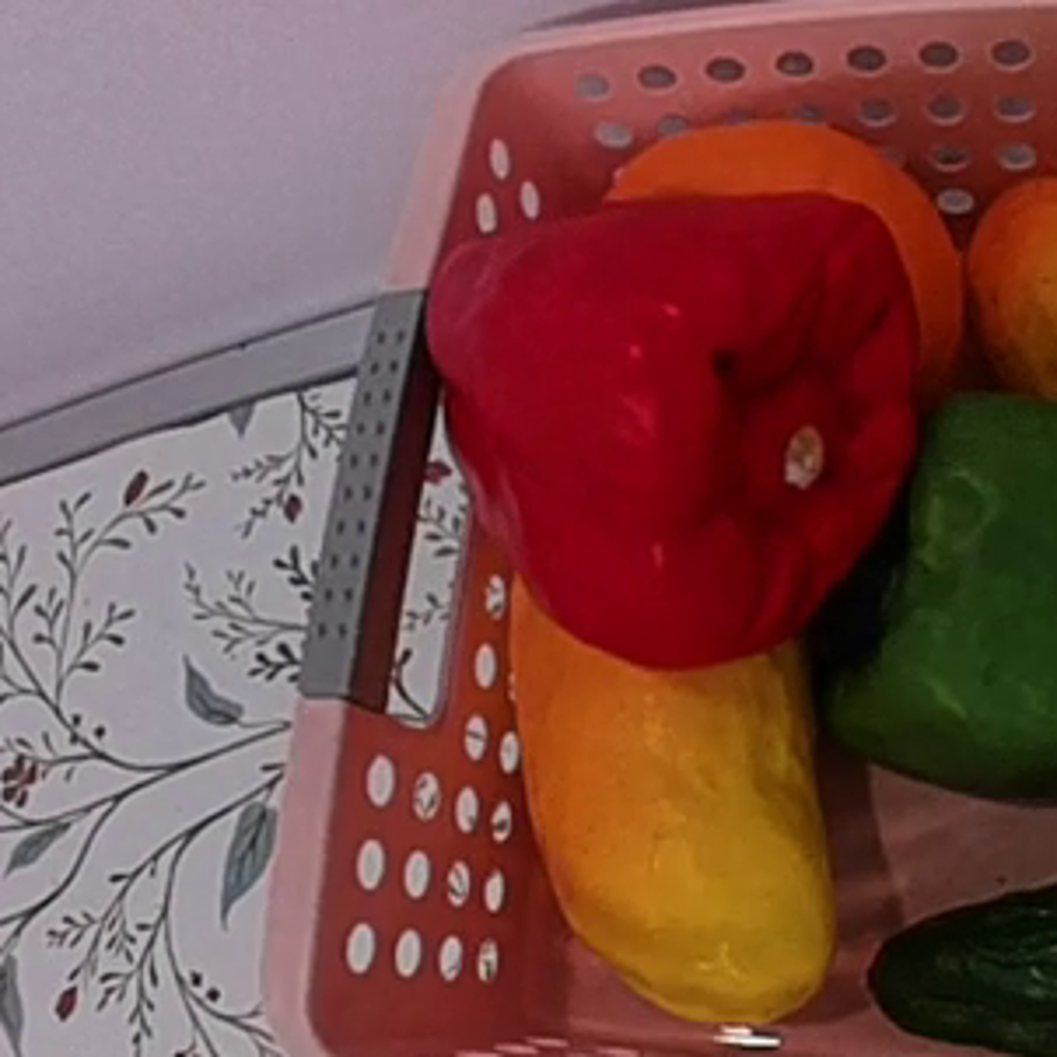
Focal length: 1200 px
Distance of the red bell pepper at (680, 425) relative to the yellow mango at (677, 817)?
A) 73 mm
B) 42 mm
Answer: A
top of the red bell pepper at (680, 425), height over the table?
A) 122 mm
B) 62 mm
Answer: A
